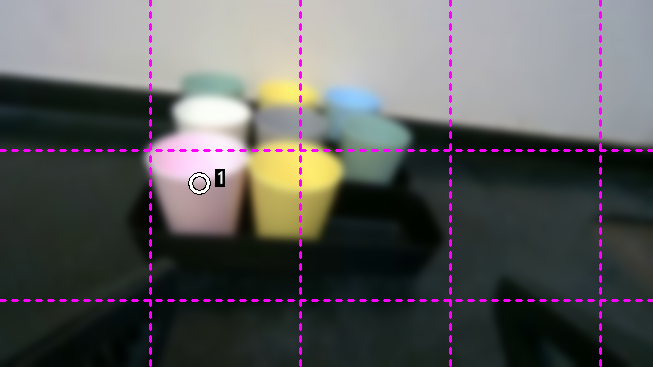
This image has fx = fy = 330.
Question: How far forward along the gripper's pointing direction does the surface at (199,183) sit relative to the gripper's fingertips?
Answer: Approx. 5.2 in

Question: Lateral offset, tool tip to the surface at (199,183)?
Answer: Left: 3.7 in

